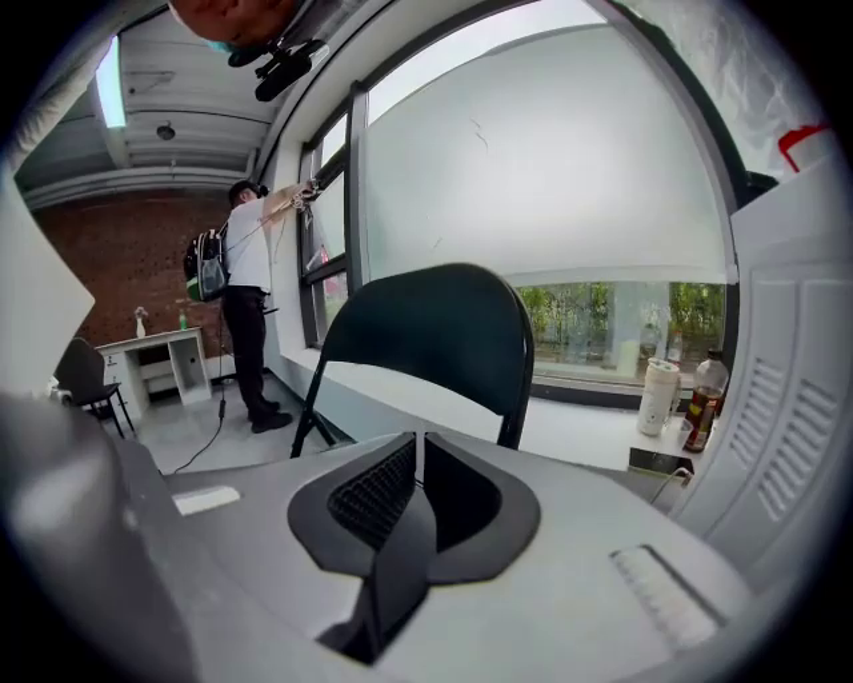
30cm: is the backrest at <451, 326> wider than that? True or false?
false
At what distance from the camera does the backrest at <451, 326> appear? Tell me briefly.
Approximately 25.3cm.
